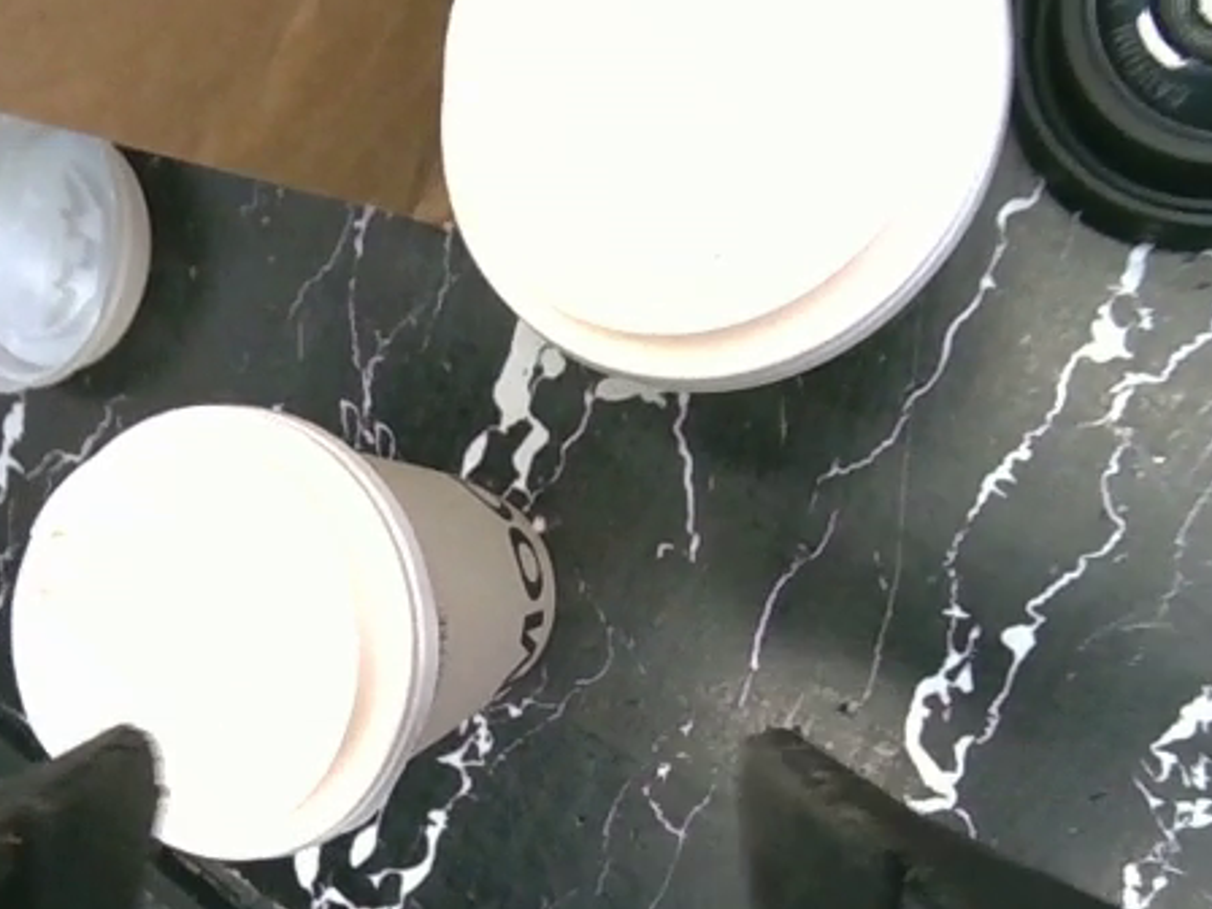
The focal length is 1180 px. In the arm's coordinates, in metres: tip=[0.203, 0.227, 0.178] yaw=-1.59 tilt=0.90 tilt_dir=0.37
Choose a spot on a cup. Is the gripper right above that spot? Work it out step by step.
Cup: pixel (282, 593)
Spot straight below the gripper: (743, 644)
Offset right in the picture ≈ -0.055 m
Offset up in the picture ≈ 0.018 m
Picture right, in the arm's axes = (cos(yaw), sin(yaw)) = (cos(-1.59), sin(-1.59)) = (-0.019, -1.000)
Picture up, in the arm's axes = (-sin(yaw), cos(yaw)) = (1.000, -0.019)
Move = offset right × picture right + offset up × picture up = -0.055 × (-0.019, -1.000) + 0.018 × (1.000, -0.019) = (0.019, 0.055) m
Goal = tip + move = (0.203, 0.227) + (0.019, 0.055) = (0.222, 0.282) m
Length of the move = √(0.019² + 0.055²) = 0.058 m
Lined up (within 0.02 m)? 0.058 ≥ 0.02, so no
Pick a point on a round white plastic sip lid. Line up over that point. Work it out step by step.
Round white plastic sip lid: pixel (25, 206)
Spot straight below the gripper: (743, 644)
Offset right in the picture ≈ -0.227 m
Offset up in the picture ≈ 0.133 m
Picture right, in the arm's axes = (cos(yaw), sin(yaw)) = (cos(-1.59), sin(-1.59)) = (-0.019, -1.000)
Picture up, in the arm's axes = (-sin(yaw), cos(yaw)) = (1.000, -0.019)
Move = offset right × picture right + offset up × picture up = -0.227 × (-0.019, -1.000) + 0.133 × (1.000, -0.019) = (0.137, 0.224) m
Goal = tip + move = (0.203, 0.227) + (0.137, 0.224) = (0.340, 0.451) m
Length of the move = √(0.137² + 0.224²) = 0.263 m
Lined up before moving (within 0.02 m)? 0.263 ≥ 0.02, so no
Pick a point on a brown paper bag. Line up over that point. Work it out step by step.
Brown paper bag: pixel (250, 60)
Spot straight below the gripper: (743, 644)
Offset right in the picture ≈ -0.073 m
Offset up in the picture ≈ 0.121 m
Picture right, in the arm's axes = (cos(yaw), sin(yaw)) = (cos(-1.59), sin(-1.59)) = (-0.019, -1.000)
Picture up, in the arm's axes = (-sin(yaw), cos(yaw)) = (1.000, -0.019)
Move = offset right × picture right + offset up × picture up = -0.073 × (-0.019, -1.000) + 0.121 × (1.000, -0.019) = (0.122, 0.071) m
Goal = tip + move = (0.203, 0.227) + (0.122, 0.071) = (0.325, 0.298) m
Length of the move = √(0.122² + 0.071²) = 0.141 m
Lined up before moving (within 0.02 m)? 0.141 ≥ 0.02, so no
